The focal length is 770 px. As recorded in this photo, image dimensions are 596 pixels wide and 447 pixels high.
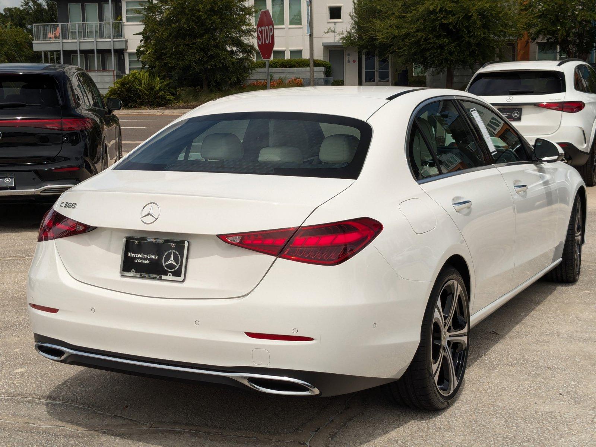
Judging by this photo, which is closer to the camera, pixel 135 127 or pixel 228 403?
pixel 228 403

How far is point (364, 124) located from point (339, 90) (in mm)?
730

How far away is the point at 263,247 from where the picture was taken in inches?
117

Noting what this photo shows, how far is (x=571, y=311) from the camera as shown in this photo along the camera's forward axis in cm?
530

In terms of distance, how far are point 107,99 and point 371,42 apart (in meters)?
36.4

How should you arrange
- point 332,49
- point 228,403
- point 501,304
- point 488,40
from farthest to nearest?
point 332,49
point 488,40
point 501,304
point 228,403

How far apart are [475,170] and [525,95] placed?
255 inches

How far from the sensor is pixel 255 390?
3008 millimetres

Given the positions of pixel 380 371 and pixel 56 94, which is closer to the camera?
pixel 380 371

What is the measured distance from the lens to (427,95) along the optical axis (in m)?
4.17

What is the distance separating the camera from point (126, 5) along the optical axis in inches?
1940

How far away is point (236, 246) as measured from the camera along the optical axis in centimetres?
300

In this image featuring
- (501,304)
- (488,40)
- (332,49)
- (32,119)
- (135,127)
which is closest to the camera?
(501,304)

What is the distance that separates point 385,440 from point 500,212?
155 centimetres

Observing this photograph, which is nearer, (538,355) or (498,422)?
(498,422)

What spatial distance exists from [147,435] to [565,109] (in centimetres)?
835

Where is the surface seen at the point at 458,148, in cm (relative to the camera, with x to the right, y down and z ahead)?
(89, -42, 426)

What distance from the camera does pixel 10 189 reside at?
26.4 feet

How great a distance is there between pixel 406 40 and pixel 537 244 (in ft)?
102

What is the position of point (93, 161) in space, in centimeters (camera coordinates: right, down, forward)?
(-227, -69, 848)

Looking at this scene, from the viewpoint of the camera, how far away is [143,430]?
346 cm

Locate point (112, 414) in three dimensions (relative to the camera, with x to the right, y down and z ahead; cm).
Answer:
(-88, 91, 363)

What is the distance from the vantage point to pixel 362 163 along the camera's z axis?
11.1 feet
